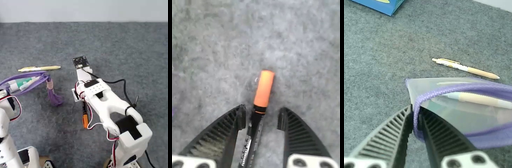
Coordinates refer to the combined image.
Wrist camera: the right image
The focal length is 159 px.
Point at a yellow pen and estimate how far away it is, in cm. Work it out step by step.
Pixel: (465, 67)
Edges: (432, 58), (499, 77)
Size in the image = √((499 - 432)² + (77 - 58)²) = 70 px
Real size ≈ 14.4 cm
Depth = focal length × real size / size in the image = 159 × 14.4 / 70 = 32.7 cm
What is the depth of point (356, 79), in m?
0.310
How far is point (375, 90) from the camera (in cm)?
30.3
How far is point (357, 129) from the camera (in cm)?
27.3
